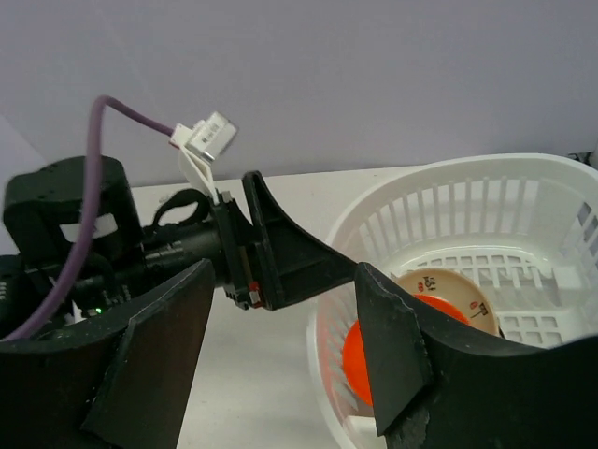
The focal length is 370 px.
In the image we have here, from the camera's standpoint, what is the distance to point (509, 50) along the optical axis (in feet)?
1.780

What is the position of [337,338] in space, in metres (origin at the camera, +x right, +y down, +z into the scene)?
(0.047, 0.132, 0.448)

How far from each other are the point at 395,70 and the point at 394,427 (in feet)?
2.005

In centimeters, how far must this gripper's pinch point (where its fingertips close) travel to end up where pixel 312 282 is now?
13.5

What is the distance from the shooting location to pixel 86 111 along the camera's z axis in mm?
792

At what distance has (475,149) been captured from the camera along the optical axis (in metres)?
0.686

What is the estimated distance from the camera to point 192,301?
0.122 meters

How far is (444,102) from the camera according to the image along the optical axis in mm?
627

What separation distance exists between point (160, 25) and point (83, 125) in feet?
1.144

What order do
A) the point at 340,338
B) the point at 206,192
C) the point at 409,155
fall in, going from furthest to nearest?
1. the point at 409,155
2. the point at 340,338
3. the point at 206,192

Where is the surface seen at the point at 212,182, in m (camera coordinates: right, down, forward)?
(-0.068, -0.037, 0.285)

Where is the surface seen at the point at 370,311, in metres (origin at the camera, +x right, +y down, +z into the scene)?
(0.024, 0.027, 0.124)

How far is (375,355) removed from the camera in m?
0.115

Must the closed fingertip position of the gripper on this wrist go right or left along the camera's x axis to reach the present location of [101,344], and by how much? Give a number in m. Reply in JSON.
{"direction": "left", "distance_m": 0.031}

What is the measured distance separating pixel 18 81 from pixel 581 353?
3.305 ft

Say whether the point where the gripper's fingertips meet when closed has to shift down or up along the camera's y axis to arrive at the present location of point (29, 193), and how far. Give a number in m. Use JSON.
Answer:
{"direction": "up", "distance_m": 0.038}

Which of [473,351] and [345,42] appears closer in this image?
[473,351]

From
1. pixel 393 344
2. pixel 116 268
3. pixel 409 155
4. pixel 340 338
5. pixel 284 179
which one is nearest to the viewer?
pixel 393 344

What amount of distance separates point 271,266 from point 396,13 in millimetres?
469

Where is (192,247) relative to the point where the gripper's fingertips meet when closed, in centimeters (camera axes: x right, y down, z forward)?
(-7.6, -0.3, 13.0)

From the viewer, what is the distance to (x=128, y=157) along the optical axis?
88.1 cm

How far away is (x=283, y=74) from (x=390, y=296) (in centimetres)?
61.4

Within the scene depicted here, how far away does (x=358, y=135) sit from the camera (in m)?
0.712

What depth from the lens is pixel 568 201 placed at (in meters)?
0.445

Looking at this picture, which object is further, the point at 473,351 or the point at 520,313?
the point at 520,313

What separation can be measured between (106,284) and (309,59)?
0.508 meters

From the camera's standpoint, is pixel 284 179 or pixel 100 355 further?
pixel 284 179
